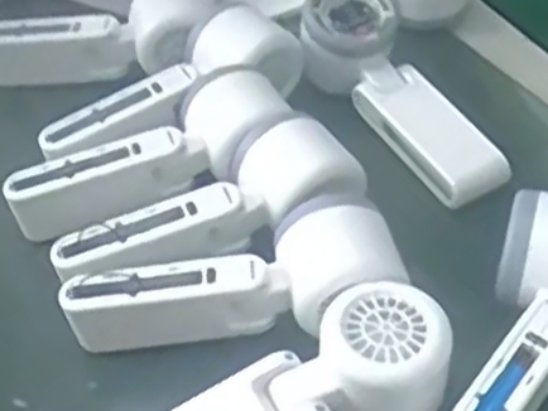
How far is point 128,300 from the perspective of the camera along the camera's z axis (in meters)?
0.46

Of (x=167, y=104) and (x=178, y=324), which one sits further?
(x=167, y=104)

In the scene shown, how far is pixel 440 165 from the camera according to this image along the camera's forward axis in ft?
1.73

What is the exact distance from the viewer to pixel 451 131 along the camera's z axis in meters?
0.55

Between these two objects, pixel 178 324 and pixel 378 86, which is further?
pixel 378 86

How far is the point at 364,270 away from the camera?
1.457 feet

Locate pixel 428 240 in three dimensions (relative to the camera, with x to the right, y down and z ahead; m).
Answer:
(0.086, 0.019, 0.534)

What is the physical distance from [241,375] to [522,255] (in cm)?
14.6

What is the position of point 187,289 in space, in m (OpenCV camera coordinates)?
(-0.042, 0.040, 0.456)

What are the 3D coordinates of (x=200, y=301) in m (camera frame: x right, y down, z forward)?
(-0.036, 0.047, 0.458)

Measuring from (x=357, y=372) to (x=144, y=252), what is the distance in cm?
13.0

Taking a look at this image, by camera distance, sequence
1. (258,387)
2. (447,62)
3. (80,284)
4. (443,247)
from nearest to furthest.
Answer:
(258,387), (80,284), (443,247), (447,62)

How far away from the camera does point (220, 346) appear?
0.47m

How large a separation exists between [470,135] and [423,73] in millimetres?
52

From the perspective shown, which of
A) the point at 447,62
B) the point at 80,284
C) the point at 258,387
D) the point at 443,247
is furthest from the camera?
the point at 447,62

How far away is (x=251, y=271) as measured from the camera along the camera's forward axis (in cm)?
45.7

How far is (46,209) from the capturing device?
0.52 metres

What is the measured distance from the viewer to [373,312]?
426 millimetres

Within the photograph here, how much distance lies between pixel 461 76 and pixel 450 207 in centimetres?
9.3

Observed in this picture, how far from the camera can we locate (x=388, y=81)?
1.891ft

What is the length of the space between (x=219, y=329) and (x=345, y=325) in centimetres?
7.8

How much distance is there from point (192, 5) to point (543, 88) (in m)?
0.23

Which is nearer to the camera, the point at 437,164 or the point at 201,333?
the point at 201,333
